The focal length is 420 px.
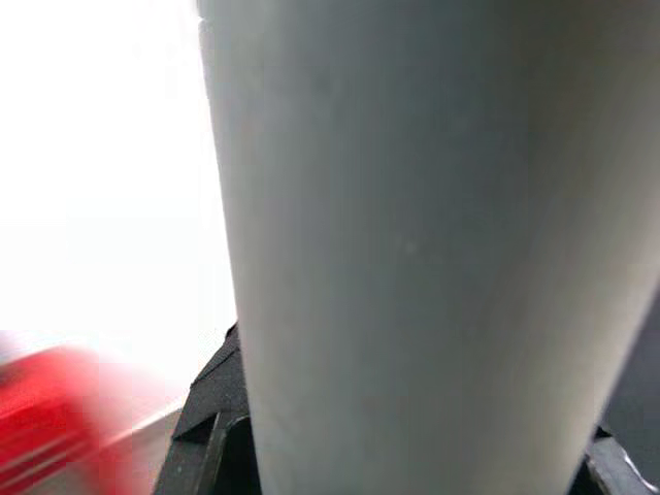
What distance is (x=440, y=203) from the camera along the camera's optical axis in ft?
0.13

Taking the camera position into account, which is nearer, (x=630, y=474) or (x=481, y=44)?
(x=481, y=44)

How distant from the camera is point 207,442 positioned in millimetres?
64

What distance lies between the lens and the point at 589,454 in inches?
2.42

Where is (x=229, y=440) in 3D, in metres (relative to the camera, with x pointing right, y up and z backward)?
(-0.016, -0.030, -0.063)

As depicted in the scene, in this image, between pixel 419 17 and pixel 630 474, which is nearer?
pixel 419 17

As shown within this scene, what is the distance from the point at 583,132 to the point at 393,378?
3.2 cm

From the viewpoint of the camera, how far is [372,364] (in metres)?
0.05

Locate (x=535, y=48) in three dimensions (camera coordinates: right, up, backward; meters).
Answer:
(0.017, 0.016, -0.035)

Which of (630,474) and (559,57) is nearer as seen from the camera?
(559,57)

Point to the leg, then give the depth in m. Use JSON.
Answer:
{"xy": [434, 248], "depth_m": 0.041}

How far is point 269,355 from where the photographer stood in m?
0.06

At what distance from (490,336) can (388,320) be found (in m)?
0.01

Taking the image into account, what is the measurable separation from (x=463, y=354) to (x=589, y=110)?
27 millimetres

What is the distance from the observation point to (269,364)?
0.06 meters

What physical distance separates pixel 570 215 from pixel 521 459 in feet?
0.11

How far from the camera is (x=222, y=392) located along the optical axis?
69mm

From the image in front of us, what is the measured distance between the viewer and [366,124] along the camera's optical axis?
0.124ft
